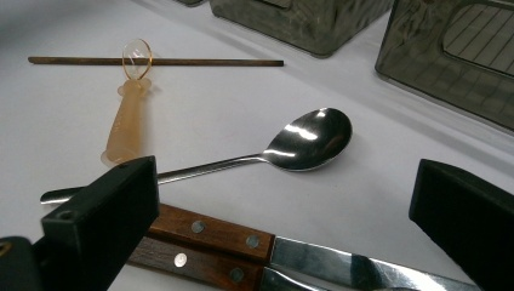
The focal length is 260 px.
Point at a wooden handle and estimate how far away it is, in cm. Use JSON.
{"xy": [181, 226], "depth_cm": 12.5}
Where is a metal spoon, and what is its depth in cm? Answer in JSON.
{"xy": [310, 141], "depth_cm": 14.3}
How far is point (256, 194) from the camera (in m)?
0.144
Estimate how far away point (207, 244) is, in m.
0.119
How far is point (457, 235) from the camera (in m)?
0.067
